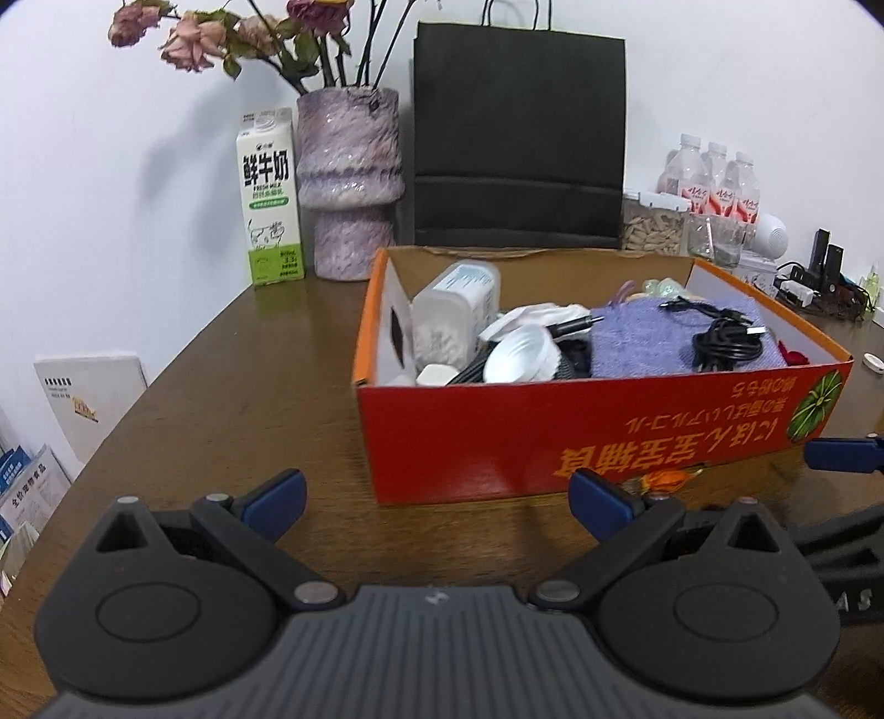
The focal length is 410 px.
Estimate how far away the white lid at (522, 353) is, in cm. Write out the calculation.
Physical span ≈ 3.8 cm
Opposite edges: (489, 355), (560, 352)
Span in pixels = √((560 - 489)² + (355 - 352)²) = 71 px
Distance = focal length · physical span / span in pixels = 410 · 3.8 / 71 = 21.9 cm
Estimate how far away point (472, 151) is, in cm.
42.6
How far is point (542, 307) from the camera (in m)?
0.237
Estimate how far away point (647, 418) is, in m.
0.173
